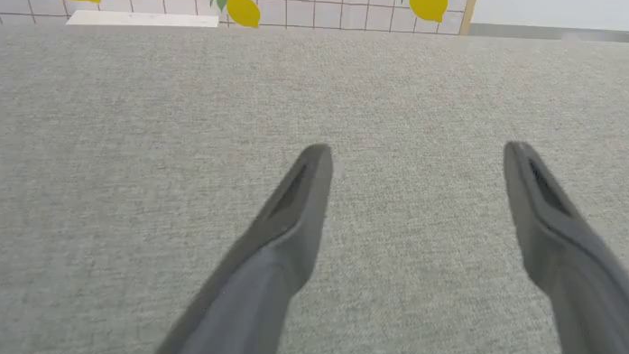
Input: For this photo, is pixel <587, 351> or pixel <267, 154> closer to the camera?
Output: pixel <587, 351>
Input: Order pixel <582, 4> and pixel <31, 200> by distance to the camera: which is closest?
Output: pixel <31, 200>
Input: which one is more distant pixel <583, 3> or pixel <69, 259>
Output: pixel <583, 3>
